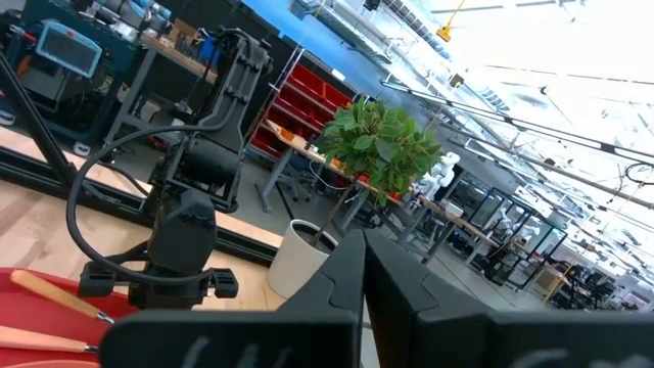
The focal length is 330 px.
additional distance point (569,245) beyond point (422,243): 2.6 ft
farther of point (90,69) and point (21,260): point (90,69)
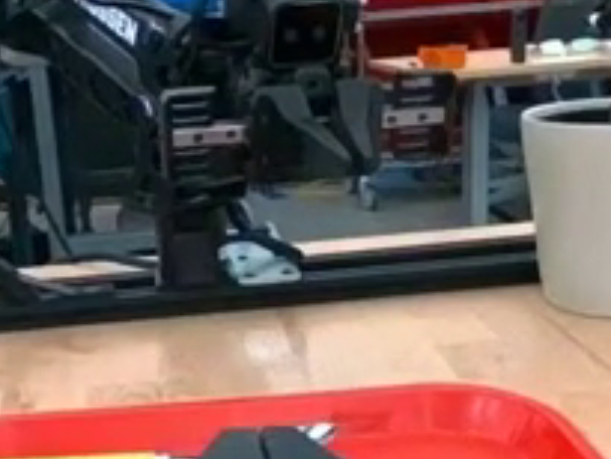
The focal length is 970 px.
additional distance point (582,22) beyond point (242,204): 9.7 ft
